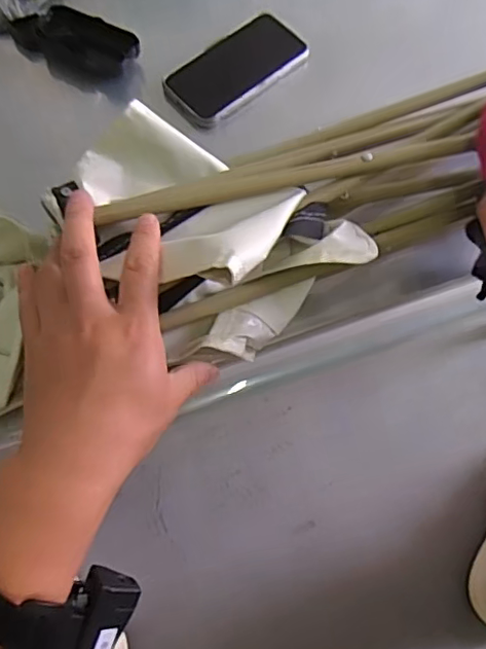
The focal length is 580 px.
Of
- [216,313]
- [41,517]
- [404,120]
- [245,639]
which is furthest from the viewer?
[245,639]

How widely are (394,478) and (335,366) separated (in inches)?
7.88

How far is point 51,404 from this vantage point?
1.104ft

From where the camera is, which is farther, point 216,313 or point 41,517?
point 216,313

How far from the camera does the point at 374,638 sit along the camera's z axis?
86.7cm

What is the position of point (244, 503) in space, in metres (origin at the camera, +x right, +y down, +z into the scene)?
(0.002, 0.278, 0.908)

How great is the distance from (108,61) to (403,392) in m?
0.655

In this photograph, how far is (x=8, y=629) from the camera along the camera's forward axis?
11.58 inches

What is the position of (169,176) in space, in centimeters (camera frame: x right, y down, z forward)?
(-6.0, -12.1, 47.7)

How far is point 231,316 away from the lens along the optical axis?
44.0 cm

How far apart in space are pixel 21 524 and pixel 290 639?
2.216ft

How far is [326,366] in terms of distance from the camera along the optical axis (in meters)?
0.956

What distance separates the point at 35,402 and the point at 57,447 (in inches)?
1.63

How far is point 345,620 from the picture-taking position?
873mm

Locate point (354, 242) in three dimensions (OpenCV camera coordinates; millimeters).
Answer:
(84, -62, 437)

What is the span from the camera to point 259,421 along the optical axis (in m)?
0.938

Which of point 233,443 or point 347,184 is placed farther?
point 233,443

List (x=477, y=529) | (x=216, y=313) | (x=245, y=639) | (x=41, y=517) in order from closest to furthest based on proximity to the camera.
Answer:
(x=41, y=517), (x=216, y=313), (x=245, y=639), (x=477, y=529)

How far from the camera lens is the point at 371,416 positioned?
3.107 feet

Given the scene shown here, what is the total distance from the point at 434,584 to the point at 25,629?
0.765 m

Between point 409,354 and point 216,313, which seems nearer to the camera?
point 216,313

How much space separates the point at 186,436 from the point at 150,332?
0.577 metres

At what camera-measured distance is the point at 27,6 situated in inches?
24.74
